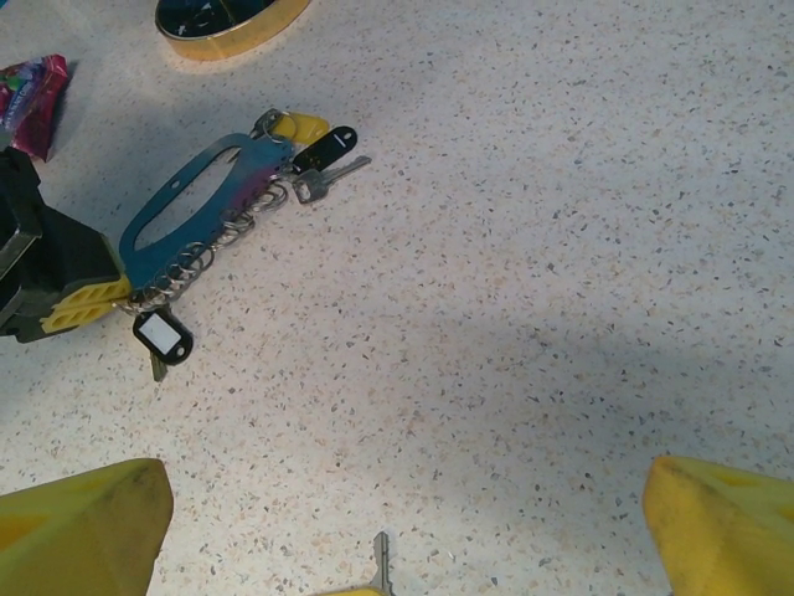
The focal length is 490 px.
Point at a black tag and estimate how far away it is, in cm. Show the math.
Location: (338, 143)
Edge pixels: (295, 172), (353, 131)
Apparent size = sqrt((353 - 295)^2 + (172 - 131)^2) = 71 px
Real size: about 4.8 cm
Depth = focal length * real size / apparent size = 490 * 4.8 / 71 = 33.1 cm
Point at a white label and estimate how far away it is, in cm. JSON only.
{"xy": [155, 329], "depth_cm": 29.4}
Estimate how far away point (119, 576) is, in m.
0.079
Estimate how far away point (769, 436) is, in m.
0.188
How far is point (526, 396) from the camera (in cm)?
22.0
